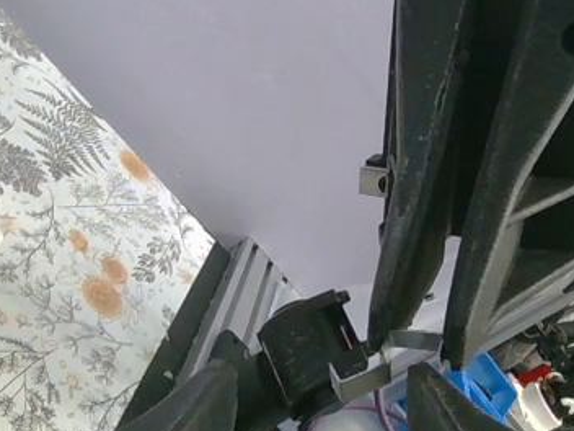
<question>Give me the direct distance from the point at (74, 141) to the point at (152, 392). Report lengths in inches. Just the number.</question>
<answer>10.7</answer>
<question>Give me the direct distance from the point at (512, 288) to the point at (542, 103). Report lengths in inches. Just the number.</question>
<answer>1.8</answer>
<question>Give me the direct distance from the point at (336, 111) to the point at (229, 110). Report lengths in inches. Just the number.</question>
<answer>5.0</answer>
<question>Compare the depth of the point at (542, 103) and the point at (229, 110); which is closer to the camera?</question>
<answer>point at (542, 103)</answer>
